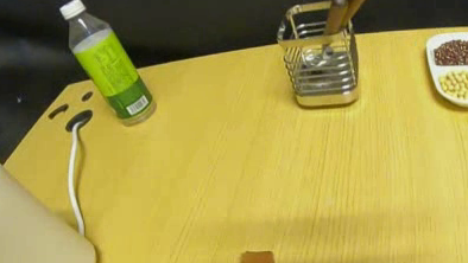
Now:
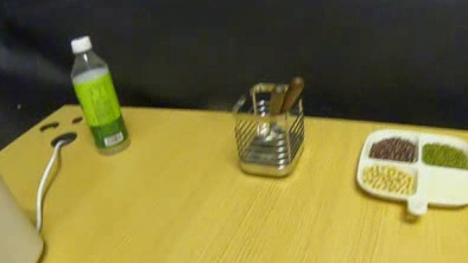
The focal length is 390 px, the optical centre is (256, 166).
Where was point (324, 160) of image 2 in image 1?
[388, 77]
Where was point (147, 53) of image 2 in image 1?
[148, 5]
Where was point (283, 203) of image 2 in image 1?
[363, 133]
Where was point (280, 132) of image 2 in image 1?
[337, 53]
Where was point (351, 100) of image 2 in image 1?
[387, 13]
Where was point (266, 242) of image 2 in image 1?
[366, 182]
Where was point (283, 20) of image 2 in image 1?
out of view
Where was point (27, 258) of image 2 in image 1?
out of view
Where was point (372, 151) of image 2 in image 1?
[438, 58]
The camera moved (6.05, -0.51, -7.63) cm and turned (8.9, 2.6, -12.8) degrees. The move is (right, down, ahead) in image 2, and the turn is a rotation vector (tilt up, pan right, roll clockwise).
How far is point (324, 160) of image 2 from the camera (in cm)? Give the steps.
Same point in image 1: (388, 77)
Lens distortion: too large to triangulate
Depth by eye ≈ 54.6 cm
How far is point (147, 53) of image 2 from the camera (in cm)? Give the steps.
Same point in image 1: (148, 5)
Lens distortion: too large to triangulate
Depth by eye ≈ 71.1 cm
